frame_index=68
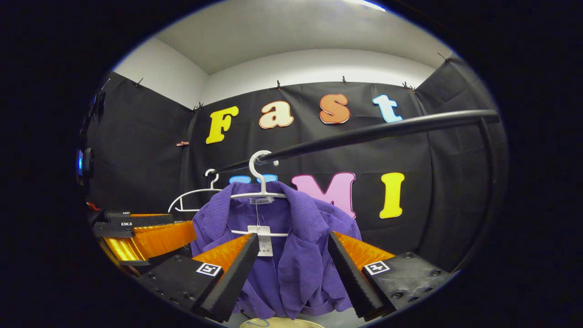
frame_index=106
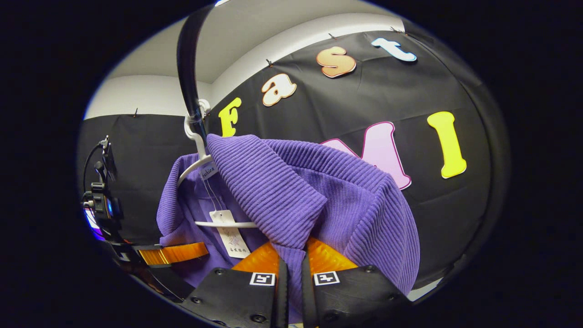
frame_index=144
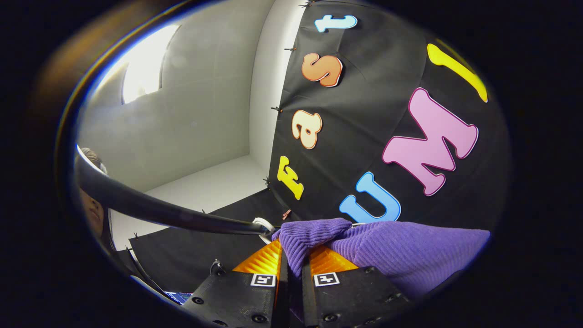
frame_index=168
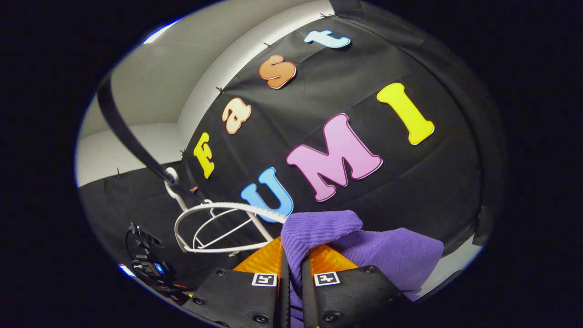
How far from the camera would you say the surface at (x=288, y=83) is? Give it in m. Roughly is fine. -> ~0.58 m
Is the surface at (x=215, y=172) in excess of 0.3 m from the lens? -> Yep
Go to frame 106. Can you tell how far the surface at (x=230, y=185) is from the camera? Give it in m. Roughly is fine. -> ~0.10 m
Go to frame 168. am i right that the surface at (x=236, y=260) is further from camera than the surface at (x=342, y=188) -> Yep
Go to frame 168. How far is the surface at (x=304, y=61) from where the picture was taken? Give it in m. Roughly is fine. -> ~0.53 m
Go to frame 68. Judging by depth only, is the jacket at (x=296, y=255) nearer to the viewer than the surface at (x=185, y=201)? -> Yep
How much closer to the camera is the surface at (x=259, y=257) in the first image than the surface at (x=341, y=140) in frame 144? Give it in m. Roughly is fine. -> 0.32 m
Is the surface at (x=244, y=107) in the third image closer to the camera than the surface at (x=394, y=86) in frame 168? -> Nope
